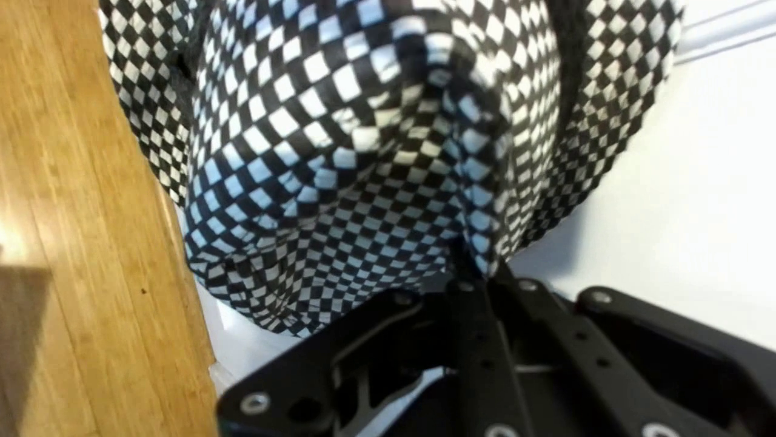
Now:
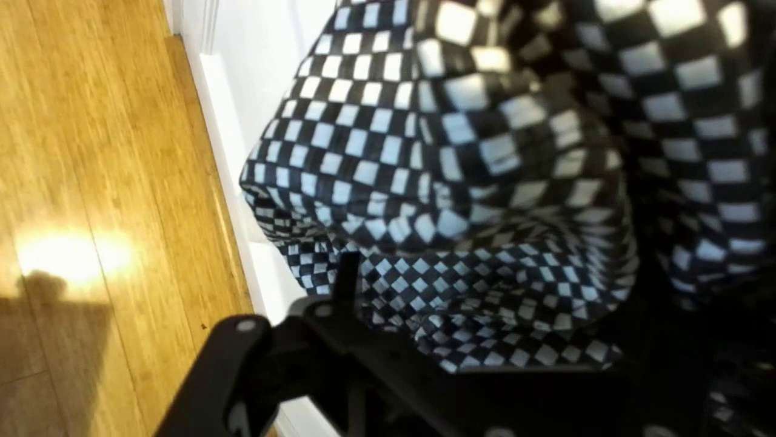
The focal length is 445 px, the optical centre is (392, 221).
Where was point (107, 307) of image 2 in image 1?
[45, 271]
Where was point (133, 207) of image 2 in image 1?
[71, 175]
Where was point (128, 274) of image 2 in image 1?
[67, 240]
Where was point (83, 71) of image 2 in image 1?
[18, 39]
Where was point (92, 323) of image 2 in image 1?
[29, 286]
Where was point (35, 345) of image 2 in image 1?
out of view
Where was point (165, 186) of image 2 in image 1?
[104, 155]
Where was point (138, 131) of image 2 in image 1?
[76, 101]
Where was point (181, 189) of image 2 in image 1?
[120, 159]
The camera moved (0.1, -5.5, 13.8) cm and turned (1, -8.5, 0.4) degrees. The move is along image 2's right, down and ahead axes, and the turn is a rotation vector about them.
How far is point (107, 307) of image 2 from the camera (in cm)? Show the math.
Match in image 1: (45, 271)
Lens distortion: small
Without the rotation = (45, 271) rotated by (-1, 8.5, -0.4) degrees = (141, 276)
Shift in x = 141 - 107 = 34 px
Pixels from centre = 141 - 392 = -251 px
Depth = (focal length * move right - pixels from centre * move ahead) / shift = (445 * 0.1 - (-251) * 13.8) / 34 = (44.5 - (-3463.8)) / 34 = 3508.3 / 34 = 103.2 cm
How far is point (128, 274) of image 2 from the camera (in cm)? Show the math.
Match in image 1: (67, 240)
Lens distortion: small
Without the rotation = (67, 240) rotated by (-1, 8.5, -0.4) degrees = (159, 248)
Shift in x = 159 - 128 = 31 px
Pixels from centre = 159 - 392 = -233 px
Depth = (focal length * move right - pixels from centre * move ahead) / shift = (445 * 0.1 - (-233) * 13.8) / 31 = (44.5 - (-3215.4)) / 31 = 3259.9 / 31 = 105.2 cm
